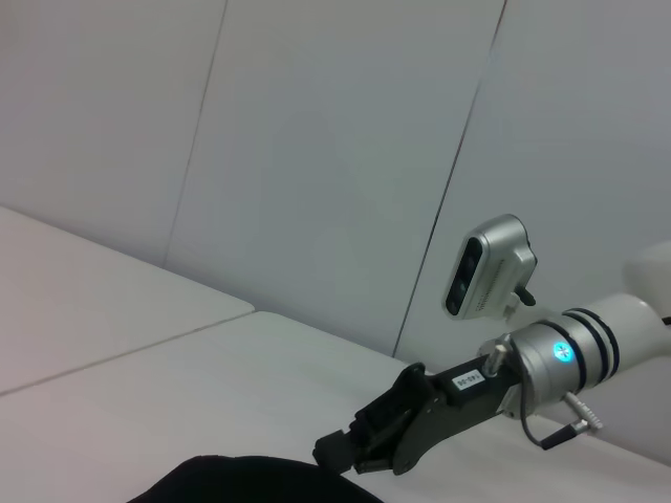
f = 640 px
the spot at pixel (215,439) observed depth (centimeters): 49
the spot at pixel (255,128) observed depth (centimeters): 87
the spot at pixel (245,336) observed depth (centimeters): 74
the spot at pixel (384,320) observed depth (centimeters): 84
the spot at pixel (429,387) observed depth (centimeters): 45
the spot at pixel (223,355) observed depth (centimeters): 67
